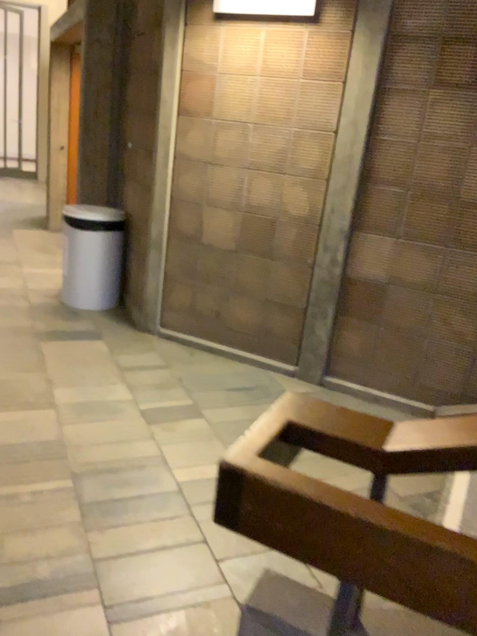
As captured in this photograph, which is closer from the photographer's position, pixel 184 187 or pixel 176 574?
pixel 176 574

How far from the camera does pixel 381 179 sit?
3112 millimetres

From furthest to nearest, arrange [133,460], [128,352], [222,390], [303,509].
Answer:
1. [128,352]
2. [222,390]
3. [133,460]
4. [303,509]

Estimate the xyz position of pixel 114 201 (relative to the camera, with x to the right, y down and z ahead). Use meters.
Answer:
(-1.01, -0.96, 4.72)

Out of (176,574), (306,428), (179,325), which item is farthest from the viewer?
(179,325)

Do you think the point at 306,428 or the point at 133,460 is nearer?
the point at 306,428

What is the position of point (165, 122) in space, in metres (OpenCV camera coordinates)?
(-0.45, -1.21, 3.58)

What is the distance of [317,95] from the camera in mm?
3165

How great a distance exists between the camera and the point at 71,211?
13.9ft

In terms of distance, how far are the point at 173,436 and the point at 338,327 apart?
3.97ft

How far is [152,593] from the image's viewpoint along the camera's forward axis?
1825 millimetres

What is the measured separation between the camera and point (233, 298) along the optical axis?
145 inches

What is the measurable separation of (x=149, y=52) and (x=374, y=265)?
217 cm

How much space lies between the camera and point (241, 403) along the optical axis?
318cm

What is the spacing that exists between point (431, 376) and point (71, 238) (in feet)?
8.74

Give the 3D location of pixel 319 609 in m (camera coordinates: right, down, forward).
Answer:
(0.17, 0.59, 1.19)

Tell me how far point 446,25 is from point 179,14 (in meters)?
1.51

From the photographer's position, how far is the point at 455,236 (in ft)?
9.86

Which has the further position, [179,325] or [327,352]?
[179,325]

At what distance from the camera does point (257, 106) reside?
3322mm

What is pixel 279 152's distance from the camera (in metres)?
3.33

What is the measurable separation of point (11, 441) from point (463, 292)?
91.8 inches

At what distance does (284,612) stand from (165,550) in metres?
0.93
